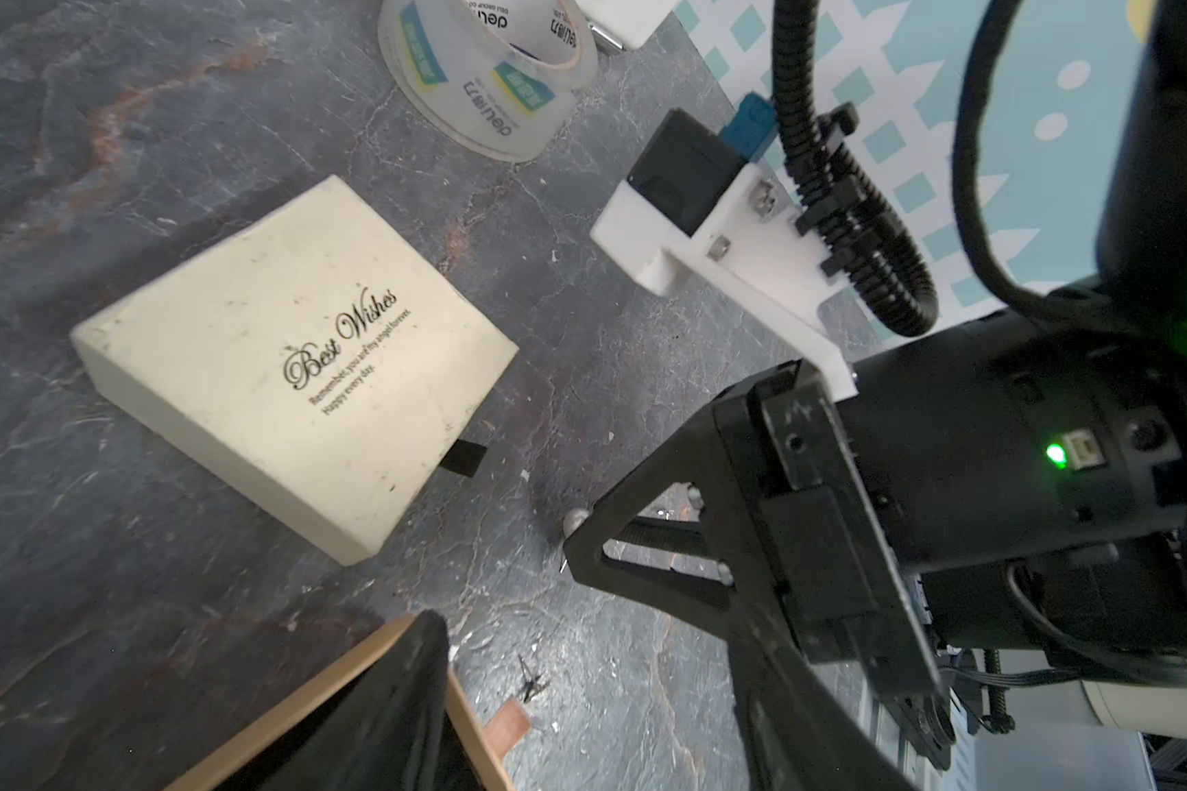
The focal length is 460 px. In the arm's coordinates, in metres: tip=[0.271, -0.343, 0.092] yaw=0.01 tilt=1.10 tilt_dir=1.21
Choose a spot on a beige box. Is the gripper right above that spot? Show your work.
Beige box: pixel (304, 358)
Going straight down, the gripper lands at: (446, 643)
Offset right in the image: about -0.063 m
Offset up in the image: about 0.061 m
Image right, in the arm's axes = (cos(yaw), sin(yaw)) = (cos(0.01), sin(0.01)) = (1.000, 0.010)
Image up, in the arm's axes = (-sin(yaw), cos(yaw)) = (-0.010, 1.000)
Move = offset right * image right + offset up * image up = -0.063 * (1.000, 0.010) + 0.061 * (-0.010, 1.000) = (-0.064, 0.060) m
Goal = tip + move = (0.271, -0.343) + (-0.064, 0.060) = (0.207, -0.283) m
Distance to move = sqrt((-0.064)^2 + 0.060^2) = 0.088 m
Lined up (within 0.02 m)? 0.088 >= 0.02, so no
